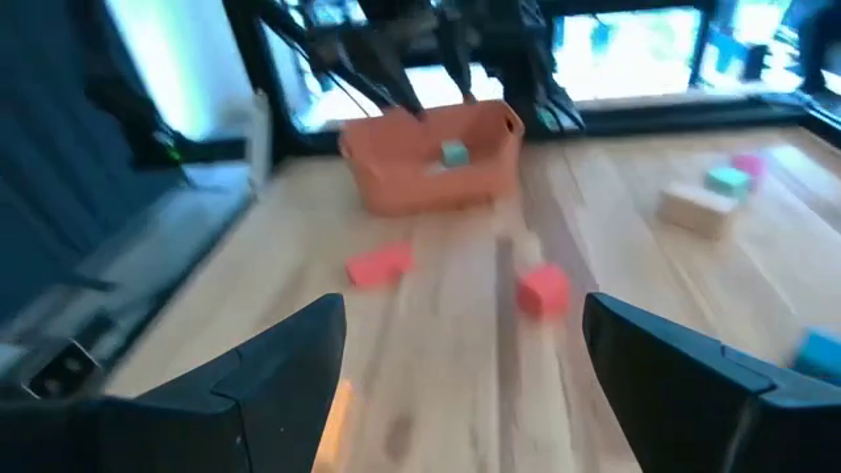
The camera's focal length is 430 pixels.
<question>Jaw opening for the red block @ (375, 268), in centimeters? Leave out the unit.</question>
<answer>3.4</answer>
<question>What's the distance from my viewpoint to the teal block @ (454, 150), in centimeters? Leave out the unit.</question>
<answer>55.2</answer>
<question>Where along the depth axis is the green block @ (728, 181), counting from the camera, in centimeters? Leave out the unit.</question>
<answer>42.2</answer>
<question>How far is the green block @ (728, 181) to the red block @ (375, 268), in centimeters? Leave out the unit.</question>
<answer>35.9</answer>
